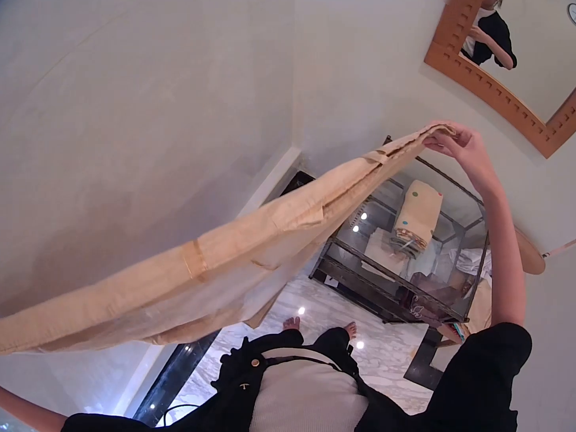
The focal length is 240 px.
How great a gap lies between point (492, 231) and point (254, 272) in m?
0.493

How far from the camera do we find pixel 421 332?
1335 mm

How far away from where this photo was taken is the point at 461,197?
100.5cm

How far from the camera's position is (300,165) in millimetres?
1556

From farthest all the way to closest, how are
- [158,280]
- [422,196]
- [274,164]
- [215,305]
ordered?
[274,164], [422,196], [215,305], [158,280]

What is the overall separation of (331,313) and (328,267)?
1.552ft

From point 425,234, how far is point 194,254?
84.6 centimetres

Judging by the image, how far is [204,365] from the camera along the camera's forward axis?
1276 mm

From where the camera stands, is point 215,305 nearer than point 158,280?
No

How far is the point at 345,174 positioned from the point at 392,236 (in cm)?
68.7

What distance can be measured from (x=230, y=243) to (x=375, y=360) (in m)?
1.438

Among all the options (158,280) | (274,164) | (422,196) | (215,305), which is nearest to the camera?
(158,280)

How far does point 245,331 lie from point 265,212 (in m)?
1.244

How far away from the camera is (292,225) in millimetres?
325

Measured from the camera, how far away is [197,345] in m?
1.323

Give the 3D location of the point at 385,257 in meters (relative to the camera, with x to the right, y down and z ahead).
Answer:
(0.448, 0.192, 1.049)

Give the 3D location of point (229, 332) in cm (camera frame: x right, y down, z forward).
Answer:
(-36.1, 70.8, 134.2)

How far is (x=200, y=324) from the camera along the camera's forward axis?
0.784 m

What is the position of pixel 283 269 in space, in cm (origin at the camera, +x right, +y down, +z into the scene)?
(-1.4, 16.3, 73.7)

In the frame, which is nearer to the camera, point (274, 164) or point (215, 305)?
point (215, 305)

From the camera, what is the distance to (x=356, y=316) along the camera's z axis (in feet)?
4.539

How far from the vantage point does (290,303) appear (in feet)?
4.765
